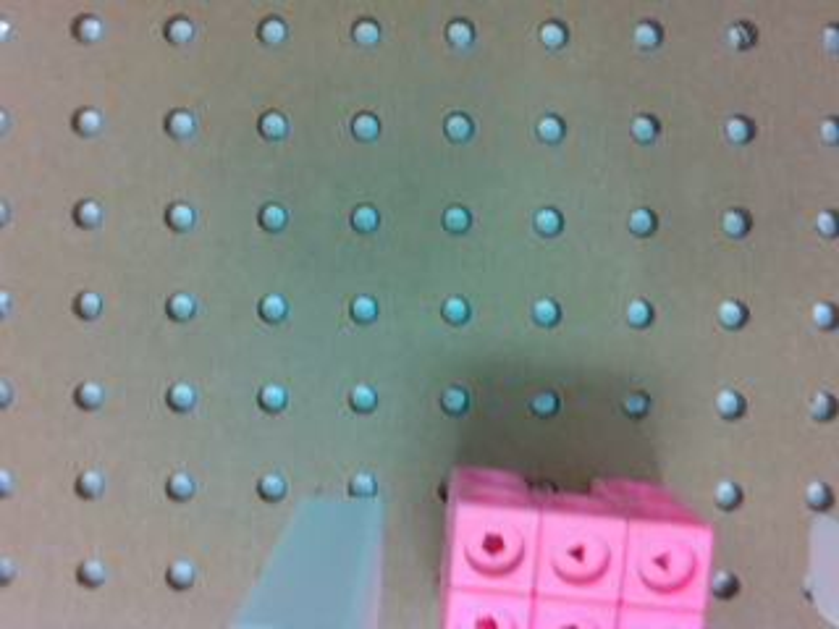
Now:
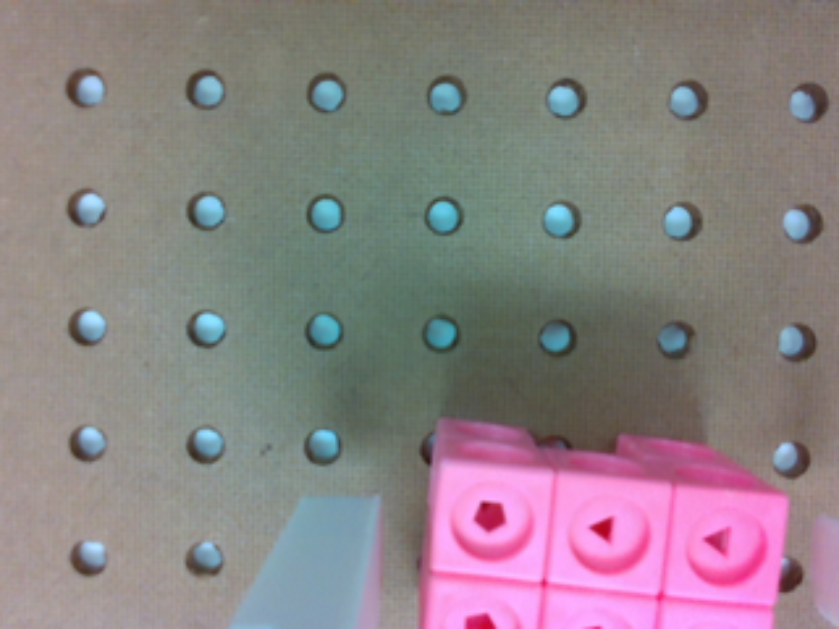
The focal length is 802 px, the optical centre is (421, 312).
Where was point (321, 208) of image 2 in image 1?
[359, 304]
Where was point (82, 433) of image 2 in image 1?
[175, 480]
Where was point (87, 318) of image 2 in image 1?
[179, 390]
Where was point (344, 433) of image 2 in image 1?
[379, 478]
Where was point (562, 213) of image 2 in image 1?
[547, 306]
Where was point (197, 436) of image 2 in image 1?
[264, 481]
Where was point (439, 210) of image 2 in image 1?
[452, 306]
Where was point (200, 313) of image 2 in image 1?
[266, 385]
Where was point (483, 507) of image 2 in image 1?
[488, 536]
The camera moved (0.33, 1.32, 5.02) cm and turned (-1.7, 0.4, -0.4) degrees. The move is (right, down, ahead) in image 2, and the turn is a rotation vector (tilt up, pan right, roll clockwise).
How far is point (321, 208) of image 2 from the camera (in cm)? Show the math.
Match in image 1: (359, 304)
Lens distortion: small
Without the rotation = (359, 304) rotated by (1.7, -0.4, 0.4) degrees = (353, 280)
Shift in y = 280 − 208 = 72 px
Pixels from centre = 280 − 312 = -32 px
Depth = (focal length × move down − pixels from centre × move ahead) / shift = (802 × 1.32 − (-32) × 5.02) / 72 = (1058.64 − (-160.64)) / 72 = 1219.28 / 72 = 16.9 cm
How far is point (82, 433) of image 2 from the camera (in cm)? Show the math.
Match in image 1: (175, 480)
Lens distortion: small
Without the rotation = (175, 480) rotated by (1.7, -0.4, 0.4) degrees = (169, 454)
Shift in x = 169 − 82 = 87 px
Pixels from centre = 169 − 421 = -252 px
Depth = (focal length × move right − pixels from centre × move ahead) / shift = (802 × 0.33 − (-252) × 5.02) / 87 = (264.66 − (-1265.04)) / 87 = 1529.7 / 87 = 17.6 cm
